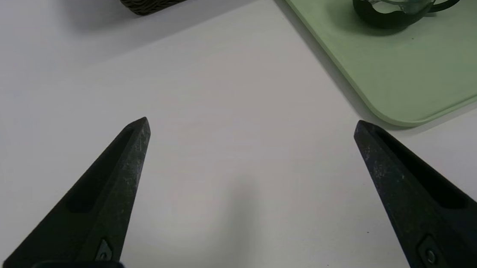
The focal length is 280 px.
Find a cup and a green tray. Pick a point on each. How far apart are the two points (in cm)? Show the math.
Cup: at (392, 2), depth: about 24.6 cm
Green tray: at (422, 70), depth: about 25.7 cm
Offset across the image: about 6.8 cm
Depth offset = 25.7 - 24.6 = 1.1 cm
Total distance = sqrt(offset across the image^2 + depth offset^2) = sqrt(6.8^2 + 1.1^2) = 6.9 cm
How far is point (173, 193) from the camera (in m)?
0.239
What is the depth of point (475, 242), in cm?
6.5
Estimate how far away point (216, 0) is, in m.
0.343
